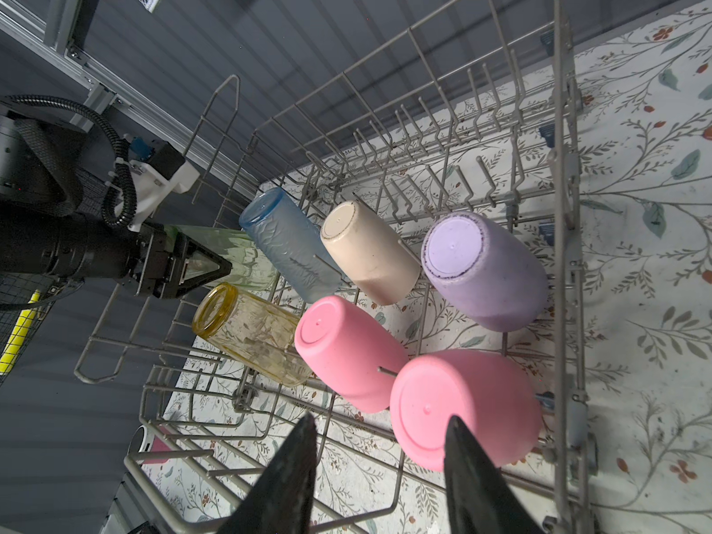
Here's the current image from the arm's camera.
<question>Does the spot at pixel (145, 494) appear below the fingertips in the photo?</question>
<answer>yes</answer>
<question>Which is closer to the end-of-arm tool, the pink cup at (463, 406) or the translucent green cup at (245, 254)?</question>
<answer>the pink cup</answer>
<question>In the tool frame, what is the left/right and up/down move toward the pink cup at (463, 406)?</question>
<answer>right: 0.047 m, down: 0.053 m</answer>
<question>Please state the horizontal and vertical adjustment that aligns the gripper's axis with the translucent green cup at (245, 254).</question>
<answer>left: 0.186 m, down: 0.097 m</answer>
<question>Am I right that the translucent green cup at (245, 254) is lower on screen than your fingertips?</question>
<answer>no</answer>
